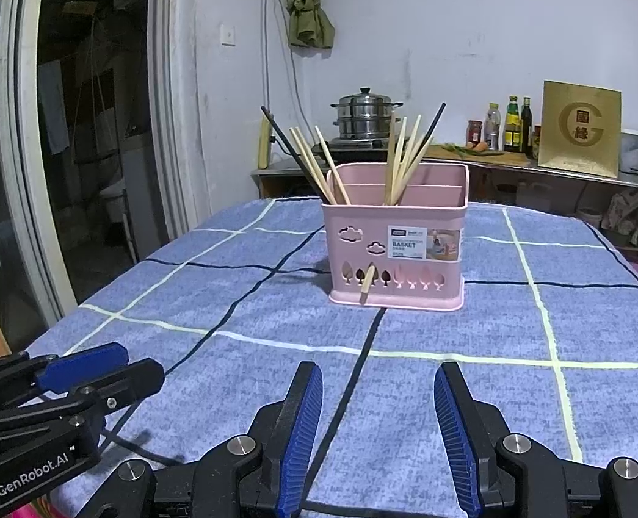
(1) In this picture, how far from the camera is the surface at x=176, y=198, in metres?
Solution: About 1.404 metres.
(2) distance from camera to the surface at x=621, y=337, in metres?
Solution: Depth: 0.270 metres.
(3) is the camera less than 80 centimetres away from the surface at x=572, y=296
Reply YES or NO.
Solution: YES
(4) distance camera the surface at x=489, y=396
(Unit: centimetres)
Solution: Around 24.6 centimetres.
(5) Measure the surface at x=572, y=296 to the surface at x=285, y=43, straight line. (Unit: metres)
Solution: Looks like 1.718 metres.
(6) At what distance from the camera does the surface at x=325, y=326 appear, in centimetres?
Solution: About 36.9 centimetres.
